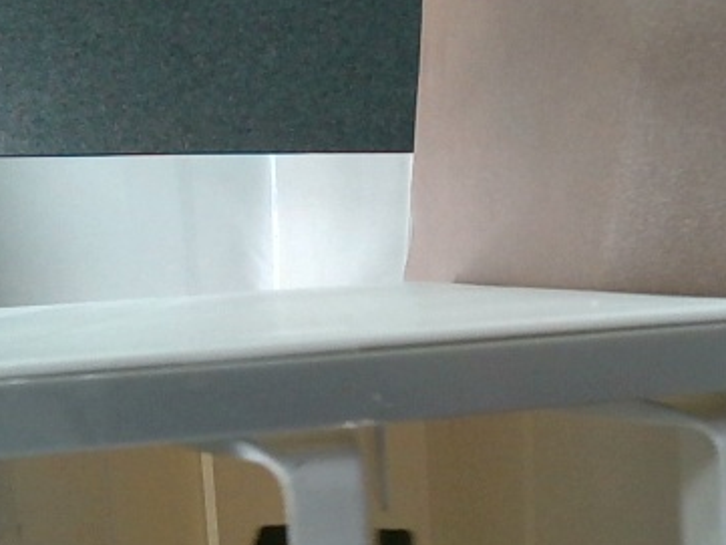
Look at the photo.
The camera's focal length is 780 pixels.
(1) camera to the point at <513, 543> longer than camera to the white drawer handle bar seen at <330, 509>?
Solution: Yes.
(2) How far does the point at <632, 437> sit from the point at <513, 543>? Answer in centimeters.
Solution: 9.0 cm.
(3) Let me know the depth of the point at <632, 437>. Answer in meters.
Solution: 0.166 m.
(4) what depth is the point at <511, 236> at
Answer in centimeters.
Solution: 34.2 cm.
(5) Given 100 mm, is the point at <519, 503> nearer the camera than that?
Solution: No.
